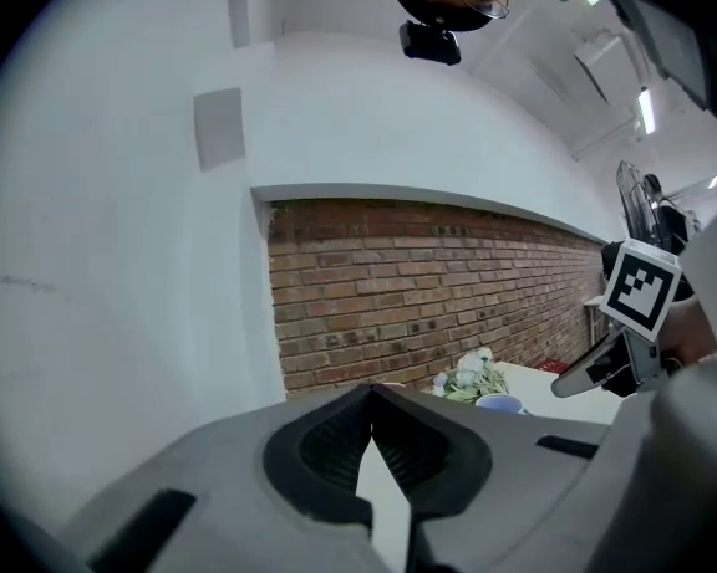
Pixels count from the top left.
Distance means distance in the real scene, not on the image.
Tell me how far it is between the point at column 430, row 336 and the point at column 384, row 194. 58.2 cm.
Please identify which of the point at column 430, row 336 and the point at column 527, row 302 is nearest the camera. The point at column 430, row 336.
Is the point at column 230, row 228 or is the point at column 351, row 195 the farther one from the camera? The point at column 351, row 195.
Is the gap between the camera and the point at column 283, row 310 smaller than 100 cm? Reply YES or NO. YES.
Quick check: how far is the point at column 283, row 310 from the point at column 326, row 378? 28.1 cm.
what is distance of the point at column 326, row 378 to the camera 60.7 cm.
i need the depth for the point at column 384, row 194 66.5 cm.
